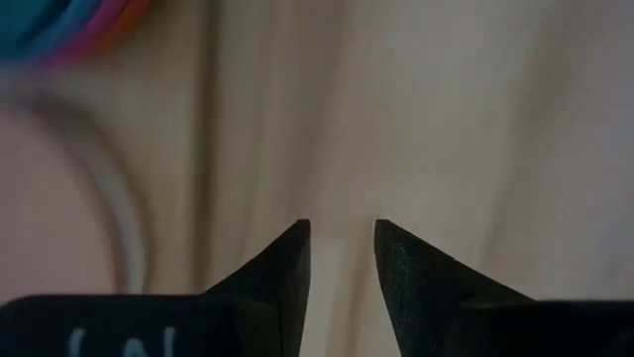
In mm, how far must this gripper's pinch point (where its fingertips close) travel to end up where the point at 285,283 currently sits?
48

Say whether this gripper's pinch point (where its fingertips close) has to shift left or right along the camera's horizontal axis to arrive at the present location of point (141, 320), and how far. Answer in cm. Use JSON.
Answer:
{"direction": "left", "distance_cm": 2.9}

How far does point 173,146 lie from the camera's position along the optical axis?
0.556ft

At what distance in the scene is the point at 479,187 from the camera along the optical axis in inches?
7.44

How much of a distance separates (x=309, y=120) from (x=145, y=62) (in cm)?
9.3

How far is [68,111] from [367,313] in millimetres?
218

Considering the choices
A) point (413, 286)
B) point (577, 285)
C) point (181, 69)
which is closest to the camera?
point (413, 286)

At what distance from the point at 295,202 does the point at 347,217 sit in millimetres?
35

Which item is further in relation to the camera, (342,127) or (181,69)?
(342,127)

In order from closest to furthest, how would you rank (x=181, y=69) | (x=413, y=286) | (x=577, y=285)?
1. (x=413, y=286)
2. (x=181, y=69)
3. (x=577, y=285)

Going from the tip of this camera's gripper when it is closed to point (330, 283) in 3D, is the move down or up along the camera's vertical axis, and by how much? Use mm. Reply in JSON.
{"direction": "down", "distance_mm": 50}

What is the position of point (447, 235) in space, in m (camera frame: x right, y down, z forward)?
(0.079, 0.033, 0.198)

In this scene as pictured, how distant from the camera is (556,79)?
17.0cm

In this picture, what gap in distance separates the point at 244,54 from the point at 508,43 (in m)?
0.15

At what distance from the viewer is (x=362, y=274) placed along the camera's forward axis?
0.21 meters

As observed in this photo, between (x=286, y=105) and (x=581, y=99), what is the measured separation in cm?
16.4

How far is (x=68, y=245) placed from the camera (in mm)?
198

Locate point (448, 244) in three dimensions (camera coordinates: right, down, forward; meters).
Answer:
(0.080, 0.039, 0.200)

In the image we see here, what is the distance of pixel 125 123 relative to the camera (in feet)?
0.55

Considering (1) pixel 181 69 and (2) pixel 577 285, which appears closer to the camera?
(1) pixel 181 69

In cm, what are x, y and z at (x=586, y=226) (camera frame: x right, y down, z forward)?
(15.4, 2.6, 18.3)

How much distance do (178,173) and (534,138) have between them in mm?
198

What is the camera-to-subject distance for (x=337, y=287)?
21.9cm

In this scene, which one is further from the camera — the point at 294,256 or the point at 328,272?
the point at 328,272

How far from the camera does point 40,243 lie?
203 mm

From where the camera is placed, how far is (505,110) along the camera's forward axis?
178mm

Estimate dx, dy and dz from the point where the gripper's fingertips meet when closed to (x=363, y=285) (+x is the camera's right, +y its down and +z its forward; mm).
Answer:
(19, 50, 106)
